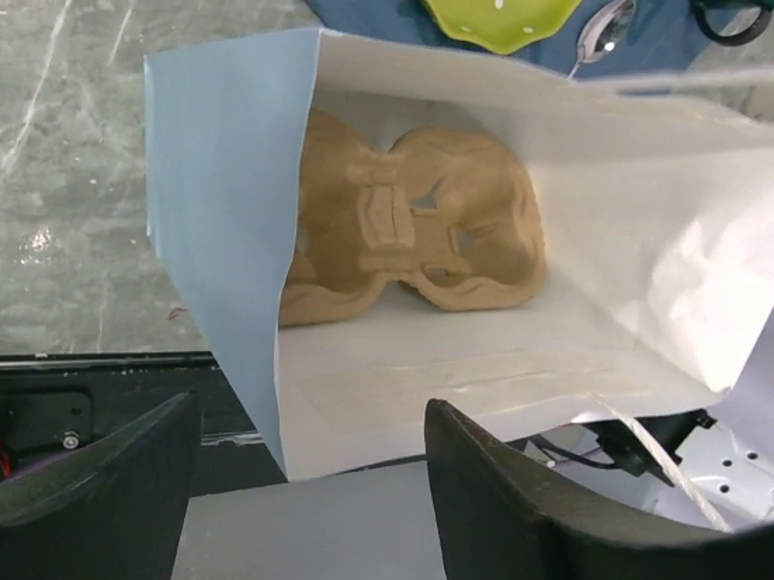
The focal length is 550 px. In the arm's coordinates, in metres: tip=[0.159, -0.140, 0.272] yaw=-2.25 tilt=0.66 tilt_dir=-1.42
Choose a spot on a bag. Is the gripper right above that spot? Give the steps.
Bag: pixel (662, 195)
Where the gripper would land: (141, 224)
Offset right in the picture ≈ 0.206 m
Offset up in the picture ≈ 0.038 m
Picture right, in the arm's axes = (cos(yaw), sin(yaw)) = (cos(-2.25), sin(-2.25)) = (-0.628, -0.778)
Picture up, in the arm's axes = (-sin(yaw), cos(yaw)) = (0.778, -0.628)
Move = offset right × picture right + offset up × picture up = 0.206 × (-0.628, -0.778) + 0.038 × (0.778, -0.628) = (-0.100, -0.184) m
New position = tip + move = (0.159, -0.140) + (-0.100, -0.184) = (0.059, -0.324) m
Length of the move = √((-0.100)² + (-0.184)²) = 0.209 m
Lined up (within 0.02 m)? 0.209 ≥ 0.02, so no
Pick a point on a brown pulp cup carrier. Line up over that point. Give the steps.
Brown pulp cup carrier: pixel (468, 249)
Where the gripper would land: (141, 224)
Offset right in the picture ≈ 0.156 m
Offset up in the picture ≈ 0.000 m
Picture right, in the arm's axes = (cos(yaw), sin(yaw)) = (cos(-2.25), sin(-2.25)) = (-0.628, -0.778)
Picture up, in the arm's axes = (-sin(yaw), cos(yaw)) = (0.778, -0.628)
Move = offset right × picture right + offset up × picture up = 0.156 × (-0.628, -0.778) + 0.000 × (0.778, -0.628) = (-0.098, -0.121) m
New position = tip + move = (0.159, -0.140) + (-0.098, -0.121) = (0.061, -0.261) m
Length of the move = √((-0.098)² + (-0.121)²) = 0.156 m
Lined up before moving (within 0.02 m)? 0.156 ≥ 0.02, so no
